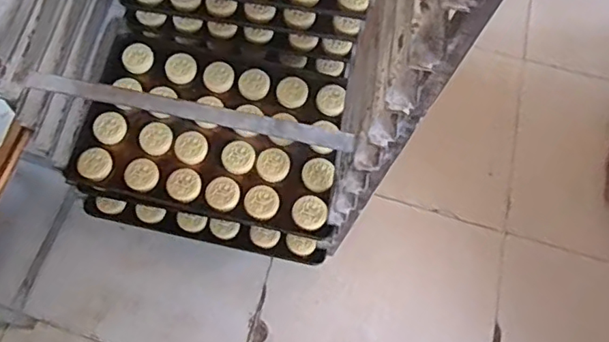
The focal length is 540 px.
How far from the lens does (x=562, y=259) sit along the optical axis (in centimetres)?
160.4

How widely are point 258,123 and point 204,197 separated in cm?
36.1

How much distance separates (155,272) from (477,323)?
84.9 cm

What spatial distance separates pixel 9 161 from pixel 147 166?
0.931 ft

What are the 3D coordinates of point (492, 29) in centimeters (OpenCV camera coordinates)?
(63.4, -48.5, 191.2)

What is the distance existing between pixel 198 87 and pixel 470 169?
2.860 ft

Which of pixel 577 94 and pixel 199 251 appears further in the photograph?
pixel 577 94

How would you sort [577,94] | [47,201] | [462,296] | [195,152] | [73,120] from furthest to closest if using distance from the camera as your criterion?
1. [577,94]
2. [462,296]
3. [47,201]
4. [195,152]
5. [73,120]

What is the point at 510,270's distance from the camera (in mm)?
1608

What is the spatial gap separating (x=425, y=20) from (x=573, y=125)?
4.400 ft

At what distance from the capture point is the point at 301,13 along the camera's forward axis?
3.998 feet

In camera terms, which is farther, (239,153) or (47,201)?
(47,201)

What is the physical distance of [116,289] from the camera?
4.547 ft

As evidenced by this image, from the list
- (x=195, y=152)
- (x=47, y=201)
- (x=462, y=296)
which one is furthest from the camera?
(x=462, y=296)

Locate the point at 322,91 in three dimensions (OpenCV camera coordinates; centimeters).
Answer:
(3.9, -18.5, 126.7)

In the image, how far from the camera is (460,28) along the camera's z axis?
538 mm

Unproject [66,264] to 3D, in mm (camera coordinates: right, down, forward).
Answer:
(-609, 240, 1346)

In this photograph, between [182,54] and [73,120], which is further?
[182,54]

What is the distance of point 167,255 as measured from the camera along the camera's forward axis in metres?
1.43

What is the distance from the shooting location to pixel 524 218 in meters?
1.63

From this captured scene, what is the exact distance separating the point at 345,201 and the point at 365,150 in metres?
0.19

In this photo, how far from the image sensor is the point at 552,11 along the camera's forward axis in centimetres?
190.0

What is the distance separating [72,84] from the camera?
2.801ft
